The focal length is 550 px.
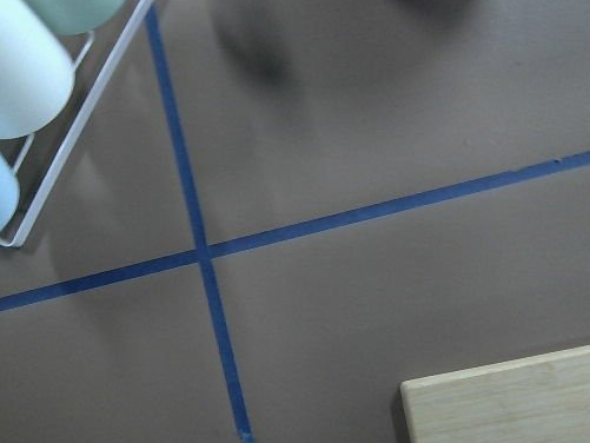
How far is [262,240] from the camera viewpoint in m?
0.397

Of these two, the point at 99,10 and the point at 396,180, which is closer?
the point at 99,10

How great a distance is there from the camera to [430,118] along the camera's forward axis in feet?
1.334

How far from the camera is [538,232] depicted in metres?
0.400

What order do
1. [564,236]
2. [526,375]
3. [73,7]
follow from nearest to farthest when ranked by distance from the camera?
[73,7], [526,375], [564,236]

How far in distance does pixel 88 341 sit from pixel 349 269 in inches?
7.66

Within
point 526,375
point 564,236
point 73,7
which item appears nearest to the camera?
point 73,7

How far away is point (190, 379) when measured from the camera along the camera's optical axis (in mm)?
386

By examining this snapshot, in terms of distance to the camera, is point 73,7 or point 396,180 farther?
point 396,180

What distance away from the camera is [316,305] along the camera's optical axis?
0.393m

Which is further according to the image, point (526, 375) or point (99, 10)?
point (526, 375)

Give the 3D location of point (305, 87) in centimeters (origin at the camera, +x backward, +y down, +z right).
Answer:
(-40.7, -9.9, 0.8)

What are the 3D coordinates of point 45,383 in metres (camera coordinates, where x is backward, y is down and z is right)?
(-0.384, 0.116, -0.179)

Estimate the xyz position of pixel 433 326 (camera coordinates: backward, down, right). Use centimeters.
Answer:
(-39.3, 7.4, 9.8)

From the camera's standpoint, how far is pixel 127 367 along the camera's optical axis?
0.386m

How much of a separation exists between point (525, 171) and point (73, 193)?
0.330 metres

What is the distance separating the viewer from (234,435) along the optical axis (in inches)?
15.10

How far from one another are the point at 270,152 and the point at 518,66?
192 millimetres

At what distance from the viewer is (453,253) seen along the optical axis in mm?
398

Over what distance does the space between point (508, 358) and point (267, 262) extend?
181 mm

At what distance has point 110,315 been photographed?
0.389 metres

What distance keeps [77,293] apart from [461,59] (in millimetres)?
329

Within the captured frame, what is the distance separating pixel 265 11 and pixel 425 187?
17.8cm
